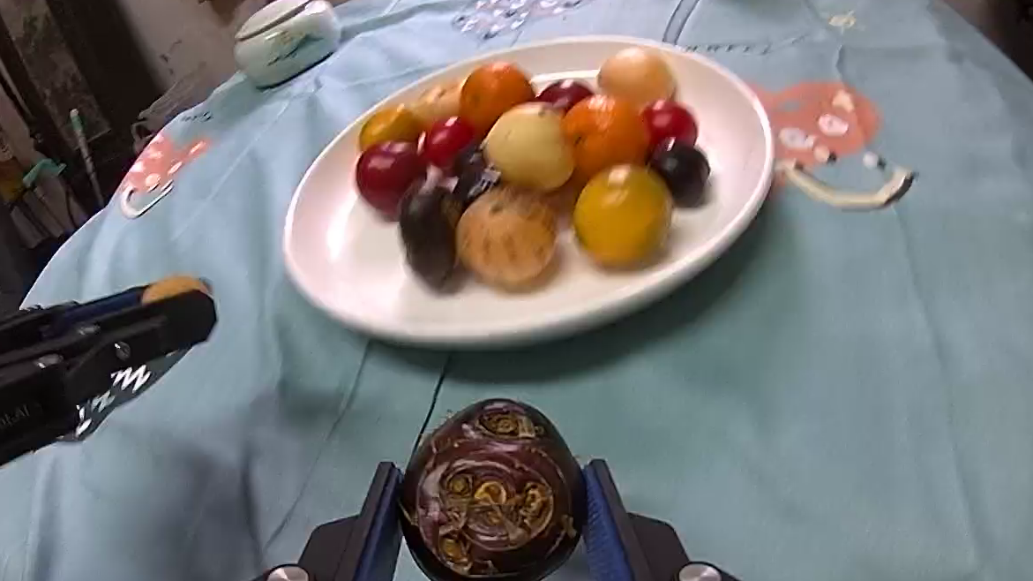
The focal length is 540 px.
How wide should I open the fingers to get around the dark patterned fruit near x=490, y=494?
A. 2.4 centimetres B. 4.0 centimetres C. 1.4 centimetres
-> B
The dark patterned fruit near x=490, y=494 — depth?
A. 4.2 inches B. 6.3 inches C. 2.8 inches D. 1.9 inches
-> A
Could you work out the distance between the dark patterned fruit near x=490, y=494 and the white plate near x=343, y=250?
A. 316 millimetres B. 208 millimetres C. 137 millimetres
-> B
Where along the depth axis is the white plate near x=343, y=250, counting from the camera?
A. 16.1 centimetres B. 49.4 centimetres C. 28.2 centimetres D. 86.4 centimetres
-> C
